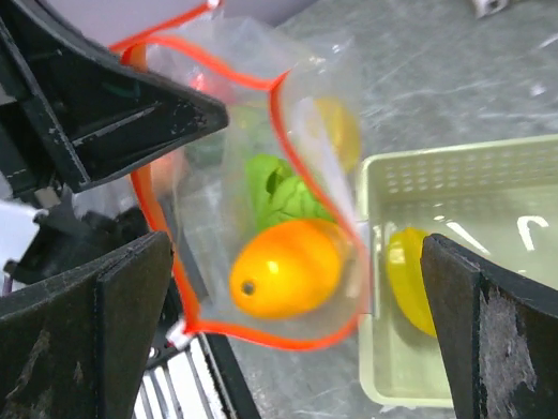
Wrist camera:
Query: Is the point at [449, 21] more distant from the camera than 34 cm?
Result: yes
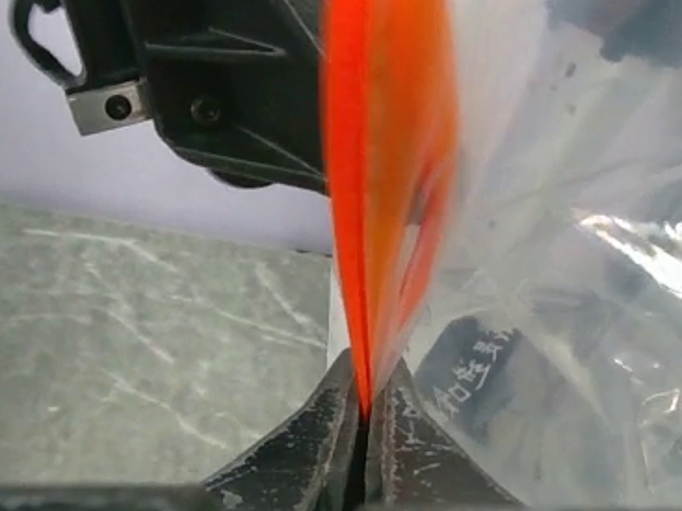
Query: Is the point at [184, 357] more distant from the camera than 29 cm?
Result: yes
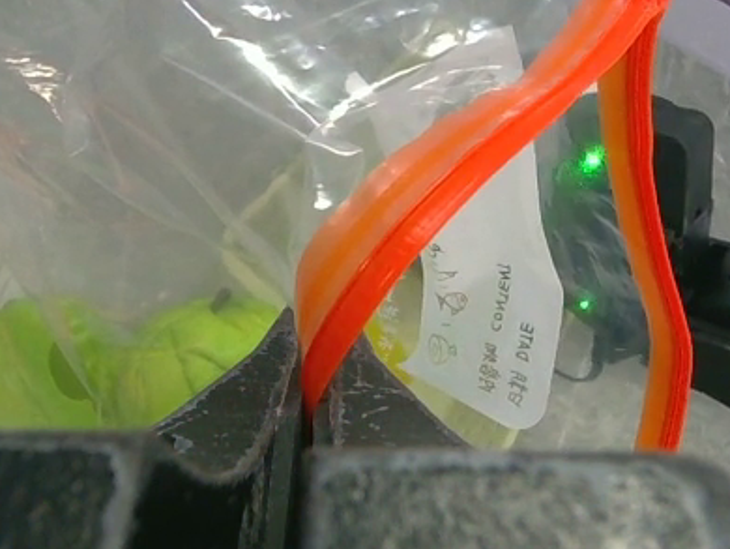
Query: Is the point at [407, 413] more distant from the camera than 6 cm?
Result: yes
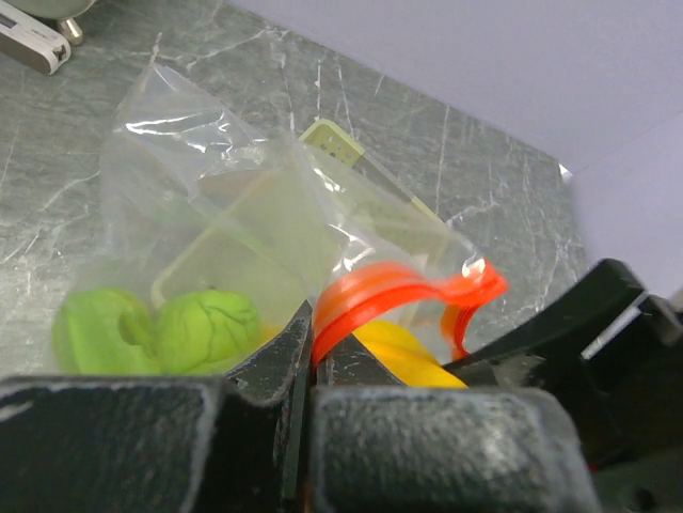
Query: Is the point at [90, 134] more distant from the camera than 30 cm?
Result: yes
